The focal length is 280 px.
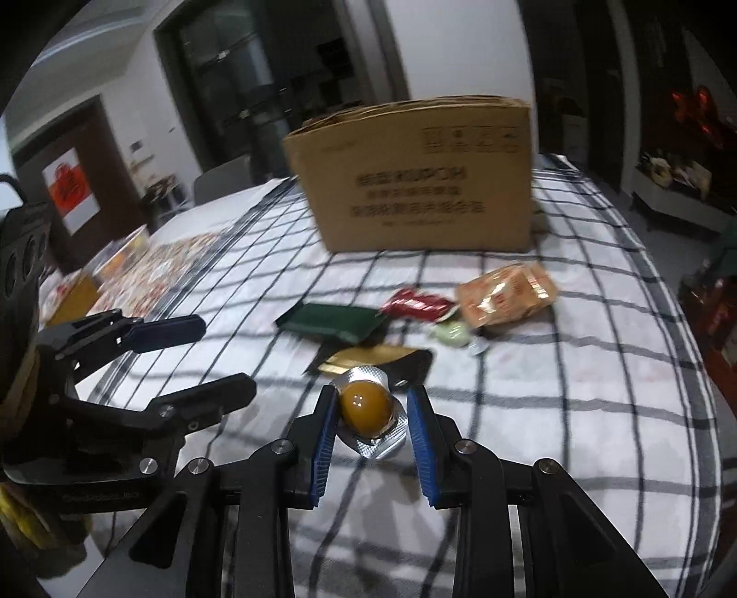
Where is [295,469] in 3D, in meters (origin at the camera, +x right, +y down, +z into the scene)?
(-0.023, 0.045, 0.073)

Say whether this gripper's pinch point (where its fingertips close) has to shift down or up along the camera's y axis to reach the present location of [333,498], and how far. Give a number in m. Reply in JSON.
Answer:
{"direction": "down", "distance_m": 0.071}

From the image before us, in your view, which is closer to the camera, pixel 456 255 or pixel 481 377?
pixel 481 377

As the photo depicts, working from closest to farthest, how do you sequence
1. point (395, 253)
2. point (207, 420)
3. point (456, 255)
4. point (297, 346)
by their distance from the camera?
point (207, 420) < point (297, 346) < point (456, 255) < point (395, 253)

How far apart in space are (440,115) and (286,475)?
0.247 metres

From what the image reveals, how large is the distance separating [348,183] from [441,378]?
0.645 feet

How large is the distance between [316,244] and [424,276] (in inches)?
6.40

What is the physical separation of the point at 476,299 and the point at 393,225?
12.7 centimetres

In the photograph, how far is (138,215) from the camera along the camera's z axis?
157.8 cm

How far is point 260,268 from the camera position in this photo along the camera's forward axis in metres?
0.356

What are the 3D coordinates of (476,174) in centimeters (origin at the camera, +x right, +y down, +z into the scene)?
(8.9, -12.3, 21.1)

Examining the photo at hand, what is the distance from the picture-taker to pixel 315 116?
3.093 metres

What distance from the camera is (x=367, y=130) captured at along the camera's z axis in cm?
20.6

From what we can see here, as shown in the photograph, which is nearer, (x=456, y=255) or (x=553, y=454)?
(x=553, y=454)

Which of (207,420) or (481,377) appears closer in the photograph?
(207,420)

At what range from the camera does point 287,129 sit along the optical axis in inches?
55.46

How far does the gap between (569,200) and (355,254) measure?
1.065 feet

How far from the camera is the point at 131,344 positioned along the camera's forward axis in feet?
0.405

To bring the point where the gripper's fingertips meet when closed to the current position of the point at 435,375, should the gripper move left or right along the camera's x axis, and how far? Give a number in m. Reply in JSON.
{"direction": "right", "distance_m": 0.042}

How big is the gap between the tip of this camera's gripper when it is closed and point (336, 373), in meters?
0.072

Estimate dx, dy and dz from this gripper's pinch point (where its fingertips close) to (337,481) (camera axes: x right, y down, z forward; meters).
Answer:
(-0.022, 0.063, 0.020)

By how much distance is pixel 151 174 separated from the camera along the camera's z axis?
1.594m

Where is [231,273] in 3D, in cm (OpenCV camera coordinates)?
(-20.7, -6.4, 37.5)

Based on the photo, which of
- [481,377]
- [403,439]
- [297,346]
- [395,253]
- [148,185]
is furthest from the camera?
[148,185]

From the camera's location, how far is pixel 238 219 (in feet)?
1.860

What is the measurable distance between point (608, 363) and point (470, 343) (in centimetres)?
11.1

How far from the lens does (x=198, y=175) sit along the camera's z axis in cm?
165.0
